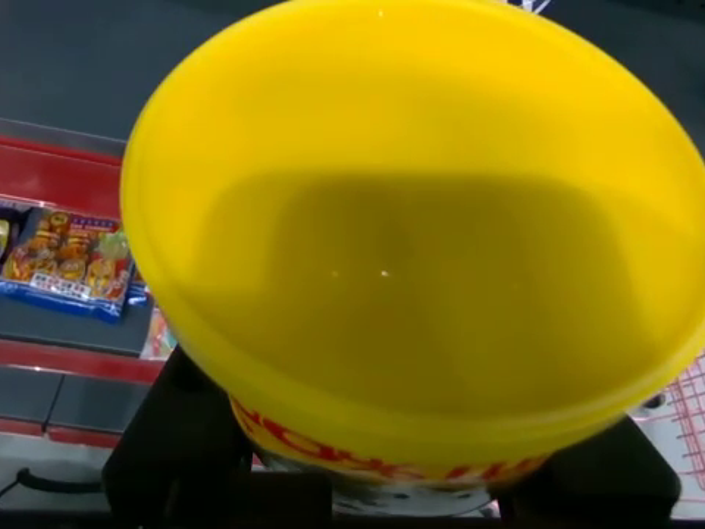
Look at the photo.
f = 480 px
Comparing the spot at pixel (34, 80) and the spot at pixel (62, 441), the more distant object is the spot at pixel (62, 441).
Of the spot at pixel (585, 25) and the spot at pixel (30, 191), the lower depth value goes to the spot at pixel (30, 191).
The direct distance between the spot at pixel (135, 56) and the spot at pixel (585, 25) works out to 392 mm.
The depth of the spot at pixel (30, 263) is 600 mm.
Between the spot at pixel (699, 72) and the spot at pixel (135, 56), the one that comes first in depth is the spot at pixel (135, 56).
